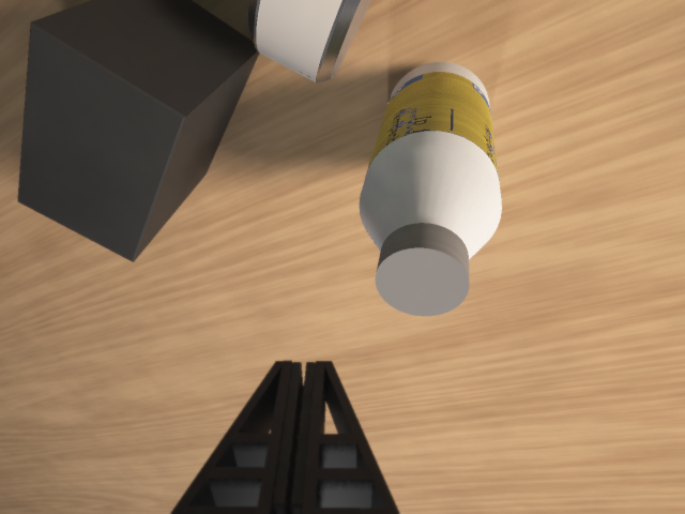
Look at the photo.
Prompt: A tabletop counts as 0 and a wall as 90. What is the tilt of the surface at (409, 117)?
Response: 90°

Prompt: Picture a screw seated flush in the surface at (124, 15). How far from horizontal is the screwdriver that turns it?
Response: 0°

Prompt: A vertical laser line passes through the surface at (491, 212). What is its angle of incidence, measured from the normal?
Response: 62°

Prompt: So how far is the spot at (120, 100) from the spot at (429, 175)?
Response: 12.1 centimeters

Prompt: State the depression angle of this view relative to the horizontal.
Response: 48°

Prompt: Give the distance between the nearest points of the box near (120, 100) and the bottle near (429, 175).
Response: 7.3 centimeters

